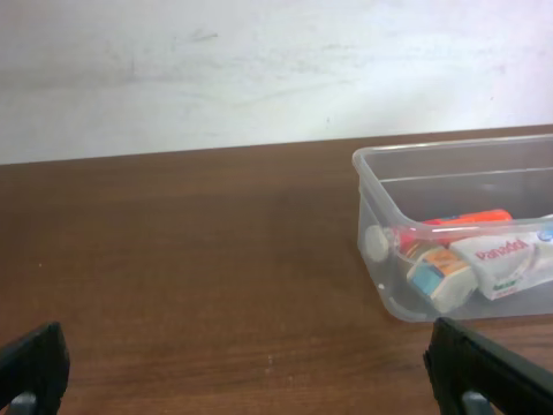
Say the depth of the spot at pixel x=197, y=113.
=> Close to 596 millimeters.
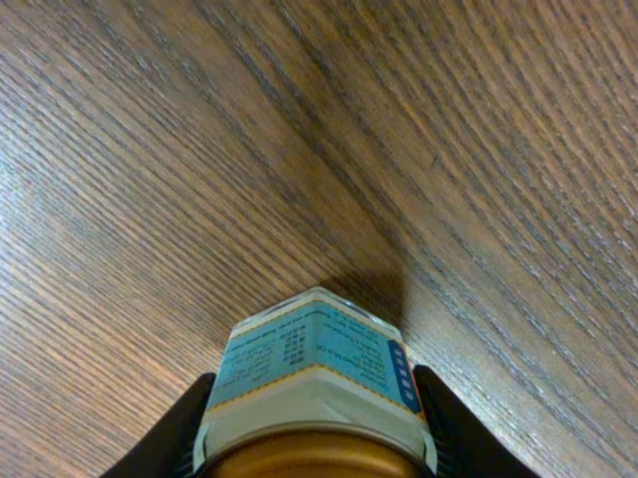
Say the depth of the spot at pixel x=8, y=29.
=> Close to 85 millimeters.
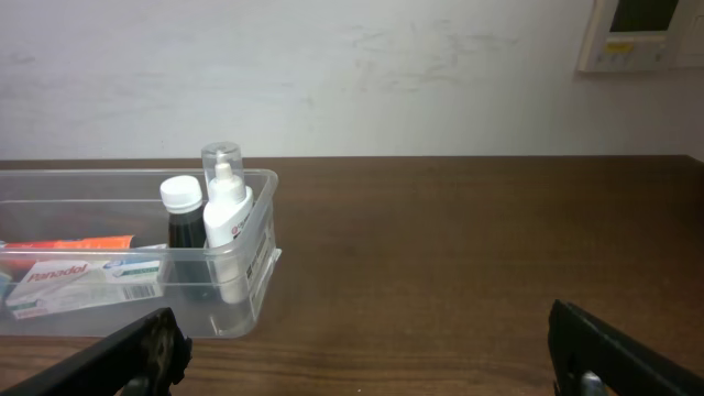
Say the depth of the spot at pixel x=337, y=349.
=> Close to 287 millimeters.
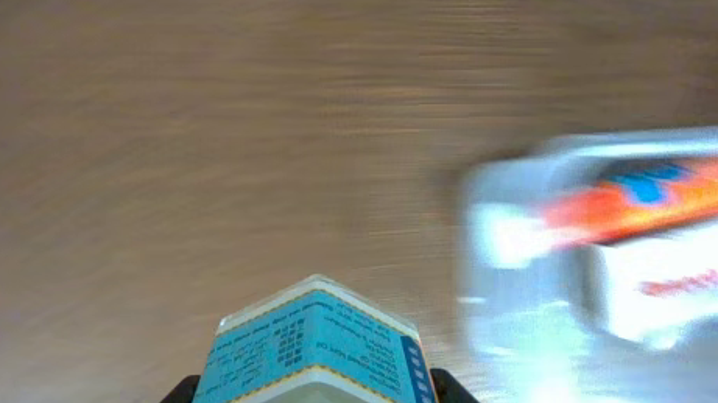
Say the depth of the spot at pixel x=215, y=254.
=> Close to 258 millimeters.
